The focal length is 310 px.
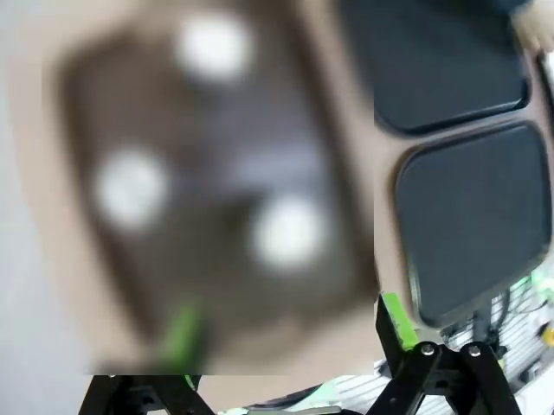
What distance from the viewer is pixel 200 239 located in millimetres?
332

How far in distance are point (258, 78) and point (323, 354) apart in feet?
1.14

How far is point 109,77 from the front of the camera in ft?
0.96

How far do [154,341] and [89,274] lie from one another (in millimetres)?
113

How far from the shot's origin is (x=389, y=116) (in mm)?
347

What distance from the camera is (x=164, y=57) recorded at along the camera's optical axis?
11.77 inches

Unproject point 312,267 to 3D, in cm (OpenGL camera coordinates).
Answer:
(4.0, -6.4, -35.5)

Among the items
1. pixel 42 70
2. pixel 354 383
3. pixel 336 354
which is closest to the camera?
pixel 42 70

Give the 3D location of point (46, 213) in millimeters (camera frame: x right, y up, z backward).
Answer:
(-273, -3, -302)

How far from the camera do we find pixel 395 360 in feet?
0.33

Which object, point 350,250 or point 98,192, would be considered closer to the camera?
point 98,192

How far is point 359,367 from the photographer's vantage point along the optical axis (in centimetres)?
39.4

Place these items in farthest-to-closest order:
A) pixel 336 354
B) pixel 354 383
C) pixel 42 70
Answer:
1. pixel 354 383
2. pixel 336 354
3. pixel 42 70

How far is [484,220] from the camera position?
390mm

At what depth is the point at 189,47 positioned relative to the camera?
0.989ft

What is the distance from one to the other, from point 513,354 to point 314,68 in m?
0.94

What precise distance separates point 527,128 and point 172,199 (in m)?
0.54

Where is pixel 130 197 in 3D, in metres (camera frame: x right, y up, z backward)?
(-0.158, 0.015, -0.314)

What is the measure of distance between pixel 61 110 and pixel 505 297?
93.1 cm

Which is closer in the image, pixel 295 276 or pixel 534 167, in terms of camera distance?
pixel 295 276

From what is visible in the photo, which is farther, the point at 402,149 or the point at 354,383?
the point at 354,383

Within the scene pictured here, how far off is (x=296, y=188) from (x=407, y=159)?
14.3 cm

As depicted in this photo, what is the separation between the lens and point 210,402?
37.3 cm
